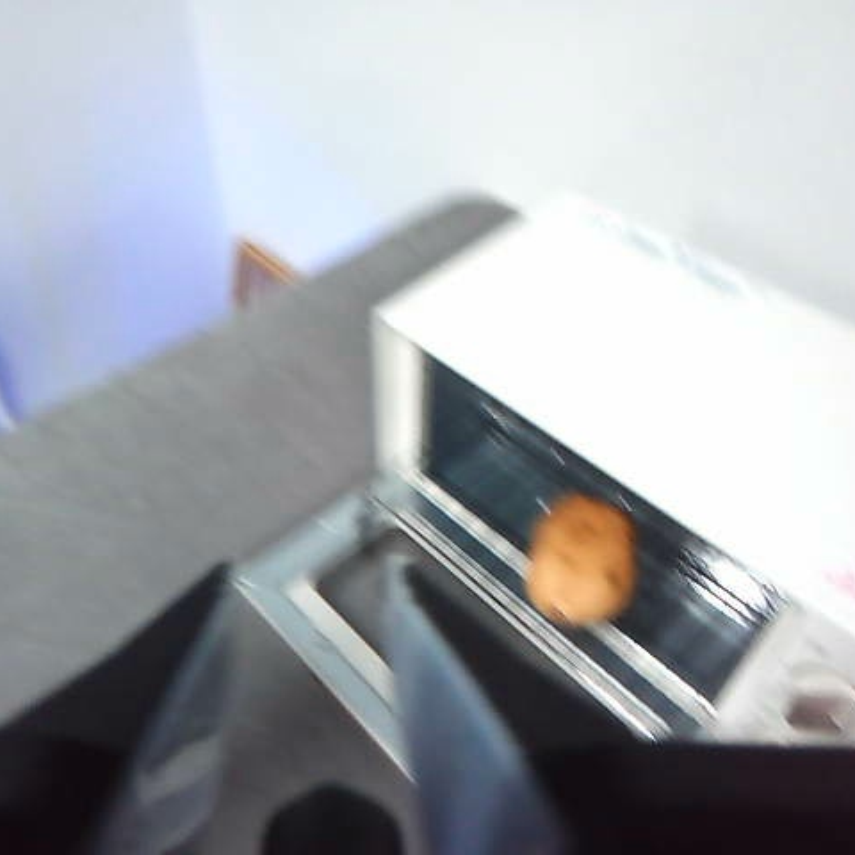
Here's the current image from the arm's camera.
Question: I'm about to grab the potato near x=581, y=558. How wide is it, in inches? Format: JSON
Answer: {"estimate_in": 2.4}

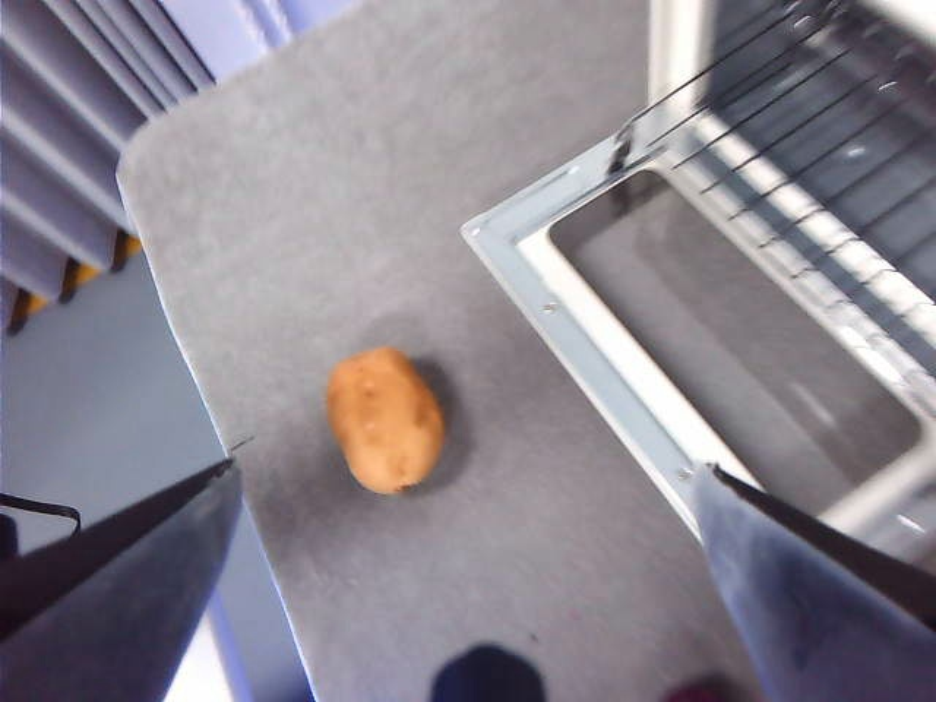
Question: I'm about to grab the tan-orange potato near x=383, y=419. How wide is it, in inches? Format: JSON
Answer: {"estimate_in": 2.5}

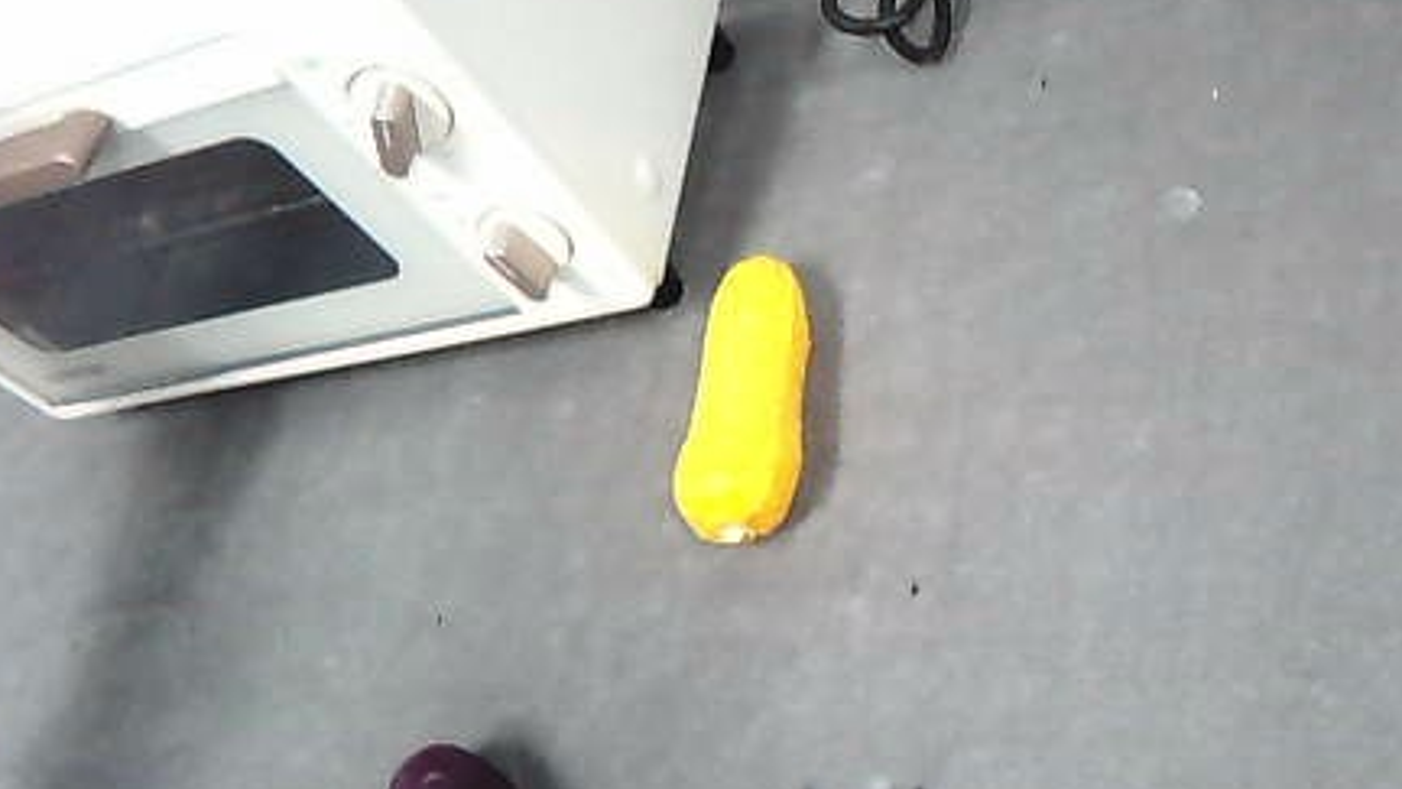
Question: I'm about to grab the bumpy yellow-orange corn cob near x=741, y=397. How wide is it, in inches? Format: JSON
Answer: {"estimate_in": 1.7}

